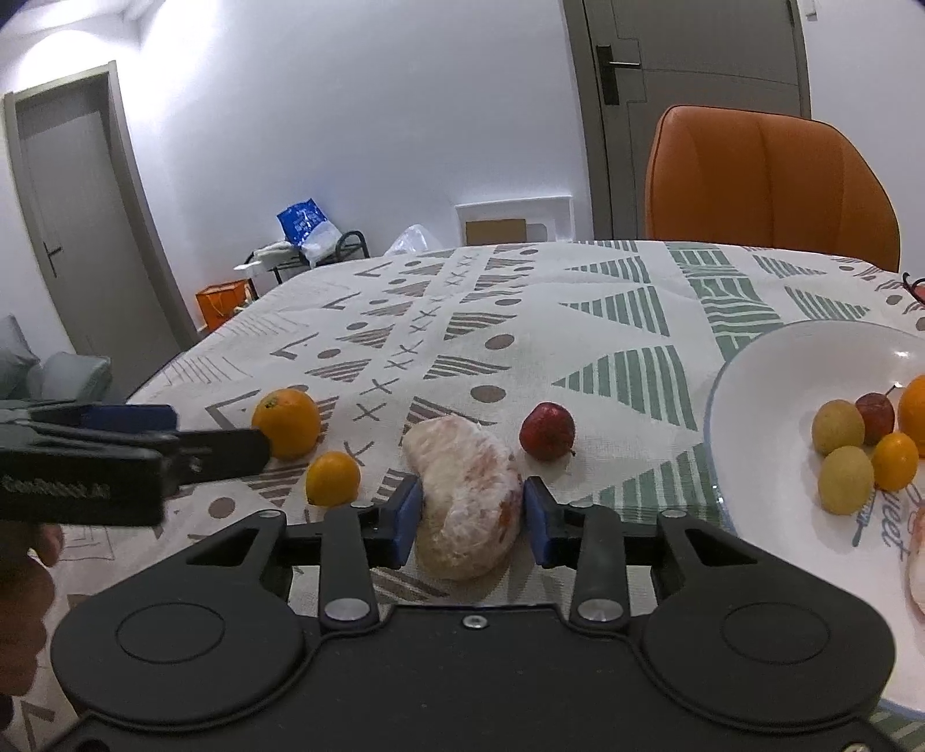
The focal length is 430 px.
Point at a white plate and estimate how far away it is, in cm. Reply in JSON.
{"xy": [752, 371], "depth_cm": 15.9}
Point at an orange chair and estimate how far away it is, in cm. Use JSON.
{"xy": [769, 180], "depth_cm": 52.0}
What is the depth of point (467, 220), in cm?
162.0
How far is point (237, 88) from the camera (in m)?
1.484
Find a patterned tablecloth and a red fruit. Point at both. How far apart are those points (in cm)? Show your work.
Patterned tablecloth: pixel (607, 324), depth ≈ 26.6 cm
Red fruit: pixel (547, 431), depth ≈ 18.0 cm
Offset in the image plane ≈ 7.9 cm
Depth offset = 26.6 - 18.0 = 8.6 cm
Total distance = √(offset in the image plane² + depth offset²) = √(7.9² + 8.6²) = 11.7 cm
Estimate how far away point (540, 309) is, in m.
0.289
